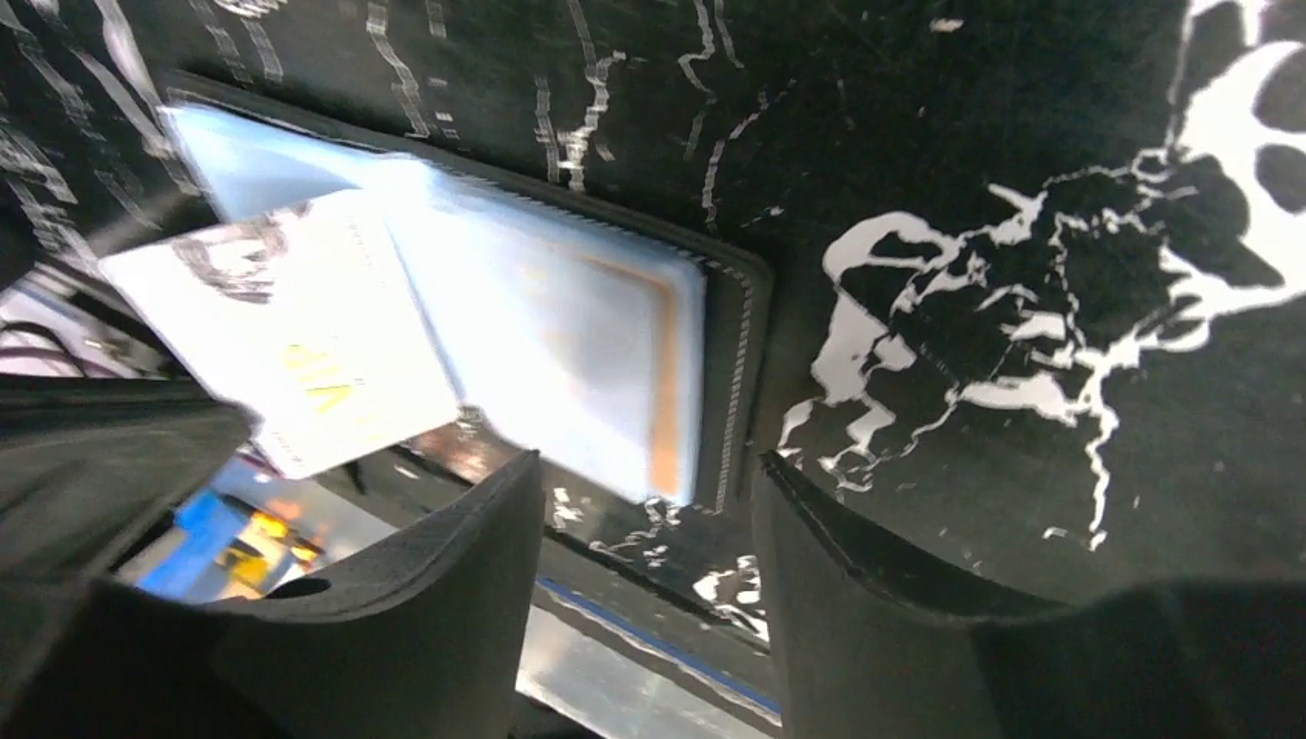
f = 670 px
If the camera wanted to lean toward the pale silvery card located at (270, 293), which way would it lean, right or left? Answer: left
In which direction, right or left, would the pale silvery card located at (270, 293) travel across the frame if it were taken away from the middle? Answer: left
